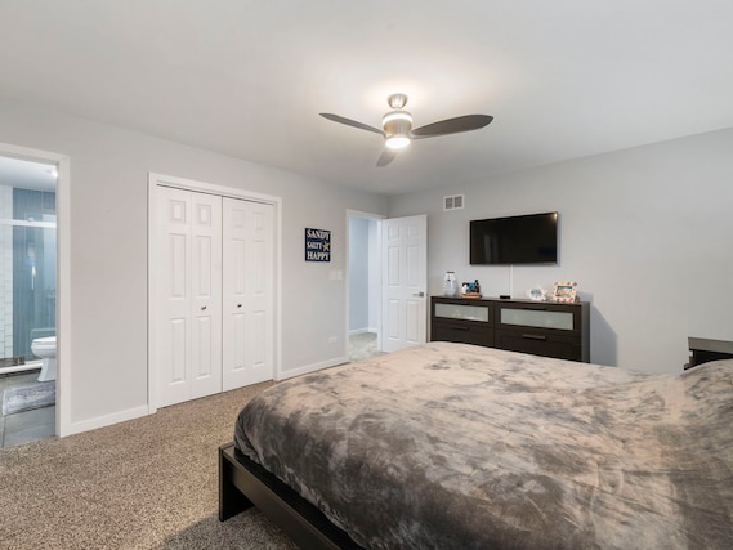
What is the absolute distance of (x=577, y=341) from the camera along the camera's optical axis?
11.2 feet

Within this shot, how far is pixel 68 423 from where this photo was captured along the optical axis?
2649 mm

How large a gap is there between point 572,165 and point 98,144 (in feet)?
15.1

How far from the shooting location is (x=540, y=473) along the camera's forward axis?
1.02 m

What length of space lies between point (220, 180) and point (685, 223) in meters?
4.49

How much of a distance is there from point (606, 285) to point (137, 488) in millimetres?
4334

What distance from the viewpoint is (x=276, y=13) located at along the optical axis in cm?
166

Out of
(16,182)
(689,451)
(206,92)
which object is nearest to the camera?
(689,451)

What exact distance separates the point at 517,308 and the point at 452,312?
2.61 feet

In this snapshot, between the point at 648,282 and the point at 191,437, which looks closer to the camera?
the point at 191,437

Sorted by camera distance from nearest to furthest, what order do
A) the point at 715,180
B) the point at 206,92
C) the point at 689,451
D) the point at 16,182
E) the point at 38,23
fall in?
the point at 689,451 < the point at 38,23 < the point at 206,92 < the point at 715,180 < the point at 16,182

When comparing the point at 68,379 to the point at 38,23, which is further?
the point at 68,379

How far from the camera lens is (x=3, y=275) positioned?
4.29 metres

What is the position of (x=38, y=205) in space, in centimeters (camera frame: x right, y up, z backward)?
(-446, 94, -457)

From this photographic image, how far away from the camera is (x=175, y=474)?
215cm

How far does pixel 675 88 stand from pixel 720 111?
731mm

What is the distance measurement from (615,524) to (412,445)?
0.56m

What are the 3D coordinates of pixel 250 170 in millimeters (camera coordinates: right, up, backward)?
(-1300, 1167, -3828)

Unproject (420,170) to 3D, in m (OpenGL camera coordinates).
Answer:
(0.65, 1.26, -4.19)

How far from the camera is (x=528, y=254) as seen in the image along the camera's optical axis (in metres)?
4.07

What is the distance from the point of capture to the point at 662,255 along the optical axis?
3.33m

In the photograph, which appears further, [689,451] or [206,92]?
[206,92]

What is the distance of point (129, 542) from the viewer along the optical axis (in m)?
1.61
